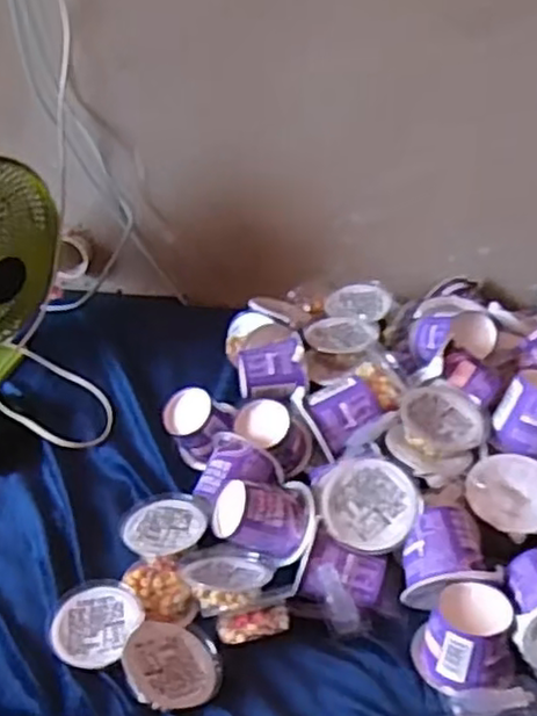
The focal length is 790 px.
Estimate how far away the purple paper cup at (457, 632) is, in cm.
55.4
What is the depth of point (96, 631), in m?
0.587
